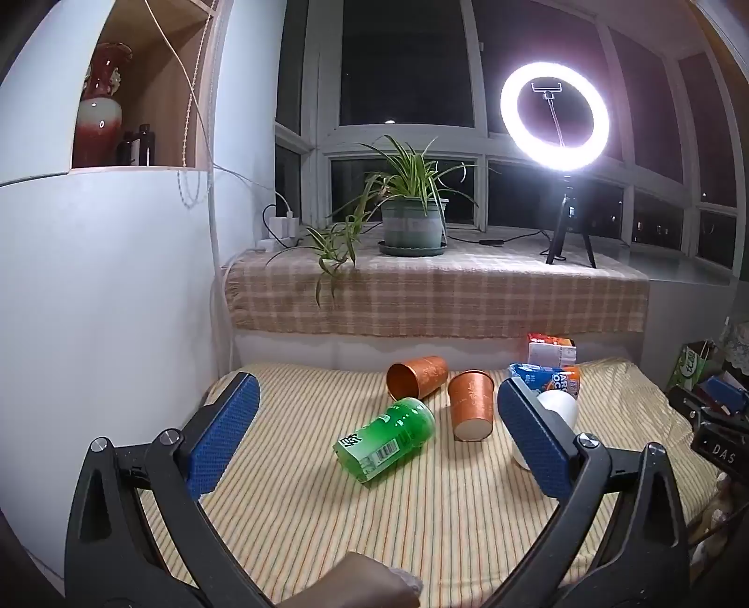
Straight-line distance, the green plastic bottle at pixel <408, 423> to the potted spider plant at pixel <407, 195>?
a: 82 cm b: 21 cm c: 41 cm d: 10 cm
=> c
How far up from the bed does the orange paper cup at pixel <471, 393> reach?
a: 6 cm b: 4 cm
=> a
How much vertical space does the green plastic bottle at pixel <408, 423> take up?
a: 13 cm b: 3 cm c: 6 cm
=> c
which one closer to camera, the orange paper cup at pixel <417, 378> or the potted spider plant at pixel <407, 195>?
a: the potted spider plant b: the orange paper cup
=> b
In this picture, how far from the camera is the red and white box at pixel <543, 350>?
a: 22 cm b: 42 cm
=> b
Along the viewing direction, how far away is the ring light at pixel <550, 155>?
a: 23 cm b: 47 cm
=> b
